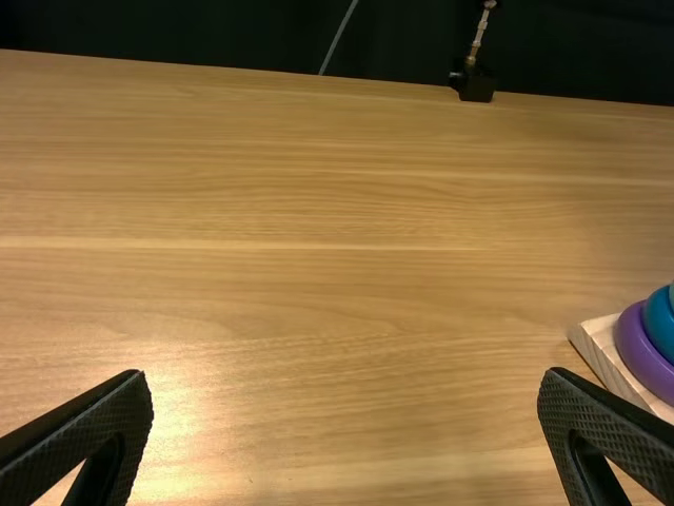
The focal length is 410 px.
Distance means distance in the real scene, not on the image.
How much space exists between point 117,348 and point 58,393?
0.034 meters

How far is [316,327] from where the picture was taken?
0.259m

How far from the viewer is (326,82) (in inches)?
21.84

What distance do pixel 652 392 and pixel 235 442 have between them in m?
0.227

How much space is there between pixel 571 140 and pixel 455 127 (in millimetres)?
153

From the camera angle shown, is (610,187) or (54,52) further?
(54,52)

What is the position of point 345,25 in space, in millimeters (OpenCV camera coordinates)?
(8, -342, 621)

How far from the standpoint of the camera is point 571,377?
7.5 centimetres

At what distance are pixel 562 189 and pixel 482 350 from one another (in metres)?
0.250

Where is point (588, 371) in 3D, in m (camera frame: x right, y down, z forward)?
(0.157, 0.076, 0.259)

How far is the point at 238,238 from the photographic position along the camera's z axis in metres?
0.309

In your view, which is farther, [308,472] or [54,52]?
[54,52]

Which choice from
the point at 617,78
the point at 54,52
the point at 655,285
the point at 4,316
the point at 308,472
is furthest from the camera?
the point at 617,78

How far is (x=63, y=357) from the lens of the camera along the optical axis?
0.223 m

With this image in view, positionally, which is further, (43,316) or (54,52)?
(54,52)

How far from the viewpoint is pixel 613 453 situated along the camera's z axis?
0.060 meters

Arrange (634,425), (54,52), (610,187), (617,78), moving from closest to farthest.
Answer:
(634,425), (610,187), (54,52), (617,78)

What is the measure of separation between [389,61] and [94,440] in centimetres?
70.4

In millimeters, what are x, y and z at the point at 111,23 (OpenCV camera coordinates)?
(-289, -286, 513)

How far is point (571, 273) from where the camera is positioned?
1.076 feet

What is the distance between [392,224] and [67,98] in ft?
1.224

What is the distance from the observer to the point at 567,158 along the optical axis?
1.569ft

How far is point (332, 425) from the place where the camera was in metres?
0.214
